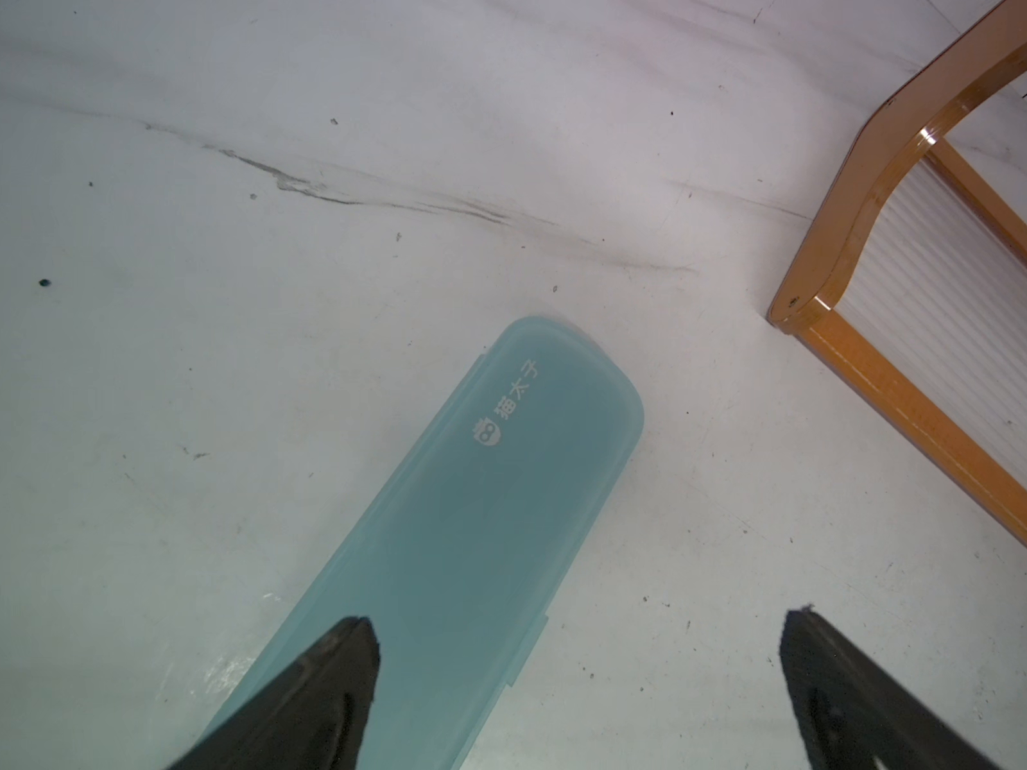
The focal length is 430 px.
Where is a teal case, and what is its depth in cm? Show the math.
Pixel: (448, 565)
Endpoints: (367, 509), (539, 634)
Span in the image = √((539 - 367)² + (634 - 509)²) = 213 px
Actual span ≈ 7.5 cm
Distance = focal length · actual span / span in the image = 430 · 7.5 / 213 = 15.1 cm
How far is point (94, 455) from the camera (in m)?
0.143
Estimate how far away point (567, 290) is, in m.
0.204
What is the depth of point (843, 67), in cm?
29.4
